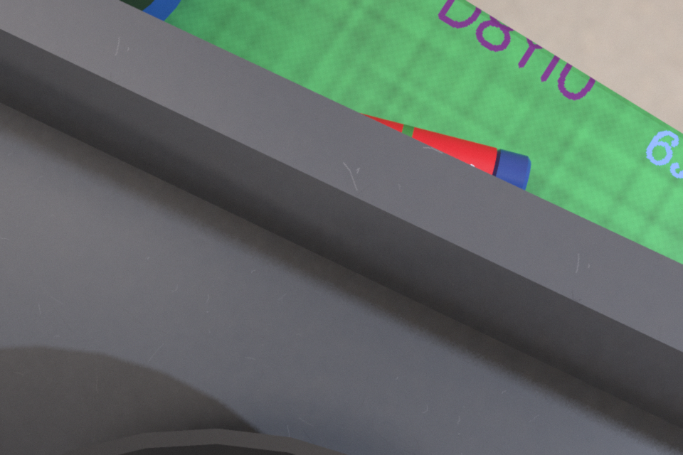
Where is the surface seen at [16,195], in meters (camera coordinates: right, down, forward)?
(-0.084, -0.008, 0.253)

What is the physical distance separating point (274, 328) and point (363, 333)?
0.90 inches

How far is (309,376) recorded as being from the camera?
0.810ft

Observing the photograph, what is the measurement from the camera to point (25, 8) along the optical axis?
138 millimetres

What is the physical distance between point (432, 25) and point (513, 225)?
139mm

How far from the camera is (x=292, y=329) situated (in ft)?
0.815

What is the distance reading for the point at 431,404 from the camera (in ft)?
0.807

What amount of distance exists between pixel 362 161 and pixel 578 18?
1.145 meters

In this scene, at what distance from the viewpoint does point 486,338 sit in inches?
9.77

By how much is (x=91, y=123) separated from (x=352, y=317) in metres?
0.085

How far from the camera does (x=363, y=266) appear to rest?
0.225 m

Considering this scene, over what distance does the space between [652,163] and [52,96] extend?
154 mm

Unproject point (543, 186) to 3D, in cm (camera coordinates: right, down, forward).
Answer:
(5.3, -1.1, 25.6)

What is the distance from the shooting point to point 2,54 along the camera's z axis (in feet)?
0.532

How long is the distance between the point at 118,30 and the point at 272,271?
4.74 inches

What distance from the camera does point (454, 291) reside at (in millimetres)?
189

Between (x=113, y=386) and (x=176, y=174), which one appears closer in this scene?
(x=176, y=174)

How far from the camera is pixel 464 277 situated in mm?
162

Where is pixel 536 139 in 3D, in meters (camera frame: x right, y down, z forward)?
(0.051, -0.023, 0.258)

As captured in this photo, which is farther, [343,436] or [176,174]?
[343,436]

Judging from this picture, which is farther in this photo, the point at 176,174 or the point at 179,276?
the point at 179,276
